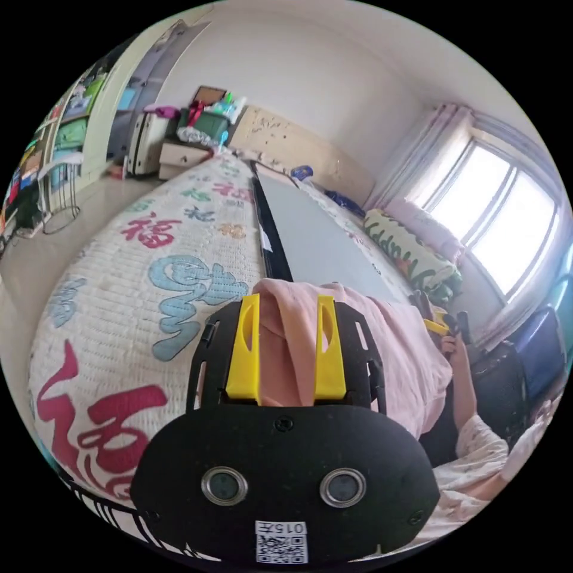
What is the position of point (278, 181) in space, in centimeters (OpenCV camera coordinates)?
(-9.1, -96.1, 127.1)

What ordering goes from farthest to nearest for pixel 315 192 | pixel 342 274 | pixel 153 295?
pixel 315 192, pixel 342 274, pixel 153 295

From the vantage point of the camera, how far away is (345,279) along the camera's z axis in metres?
0.494

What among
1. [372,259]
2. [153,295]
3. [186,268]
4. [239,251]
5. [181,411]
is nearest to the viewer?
[181,411]

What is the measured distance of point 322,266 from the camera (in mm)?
496

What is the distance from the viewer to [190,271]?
28.4 centimetres

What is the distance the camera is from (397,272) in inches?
44.29

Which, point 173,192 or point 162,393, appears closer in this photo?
point 162,393

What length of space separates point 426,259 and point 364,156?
2.170 m

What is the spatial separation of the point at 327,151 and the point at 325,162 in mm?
173

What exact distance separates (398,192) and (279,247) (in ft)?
7.947

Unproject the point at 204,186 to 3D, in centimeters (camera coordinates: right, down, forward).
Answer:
(-37.1, -46.3, 59.2)

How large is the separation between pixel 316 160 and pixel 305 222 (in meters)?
2.060

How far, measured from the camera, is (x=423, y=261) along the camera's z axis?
1.041m

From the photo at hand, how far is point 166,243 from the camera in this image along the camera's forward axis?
0.294 metres

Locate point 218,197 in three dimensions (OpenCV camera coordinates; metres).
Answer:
(-0.277, -0.371, 0.564)

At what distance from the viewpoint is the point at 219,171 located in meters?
0.862

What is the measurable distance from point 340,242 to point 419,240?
984 mm

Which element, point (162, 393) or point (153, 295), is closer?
point (162, 393)

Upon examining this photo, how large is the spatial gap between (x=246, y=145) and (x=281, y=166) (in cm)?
59.6

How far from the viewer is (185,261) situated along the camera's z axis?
293mm

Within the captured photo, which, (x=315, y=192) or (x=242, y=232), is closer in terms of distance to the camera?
(x=242, y=232)

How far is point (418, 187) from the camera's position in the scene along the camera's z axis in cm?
152.7
